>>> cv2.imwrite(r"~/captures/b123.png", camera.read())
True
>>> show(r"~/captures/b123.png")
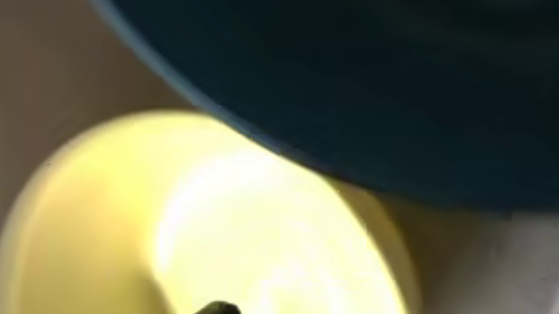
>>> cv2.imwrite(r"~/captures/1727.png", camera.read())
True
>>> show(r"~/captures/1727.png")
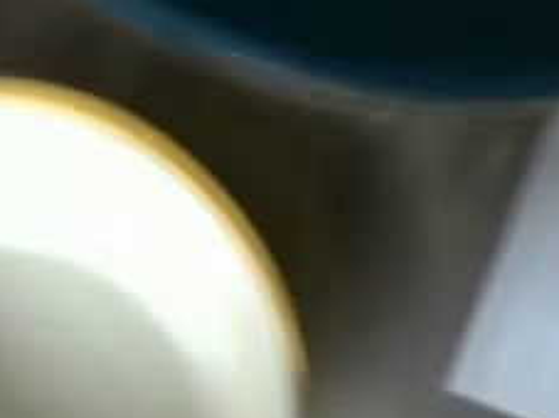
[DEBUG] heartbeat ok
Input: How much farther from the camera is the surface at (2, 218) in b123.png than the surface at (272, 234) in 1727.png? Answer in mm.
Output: 46 millimeters.
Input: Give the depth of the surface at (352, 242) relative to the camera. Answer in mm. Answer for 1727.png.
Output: 194 millimeters.
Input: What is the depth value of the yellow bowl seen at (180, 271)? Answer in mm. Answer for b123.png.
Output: 205 millimeters.
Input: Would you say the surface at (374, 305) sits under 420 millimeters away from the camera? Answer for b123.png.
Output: Yes.
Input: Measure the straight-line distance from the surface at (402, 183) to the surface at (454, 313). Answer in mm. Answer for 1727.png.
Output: 34 millimeters.
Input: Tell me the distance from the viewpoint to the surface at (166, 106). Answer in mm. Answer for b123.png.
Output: 205 millimeters.
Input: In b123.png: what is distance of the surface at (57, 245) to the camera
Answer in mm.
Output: 197 millimeters.
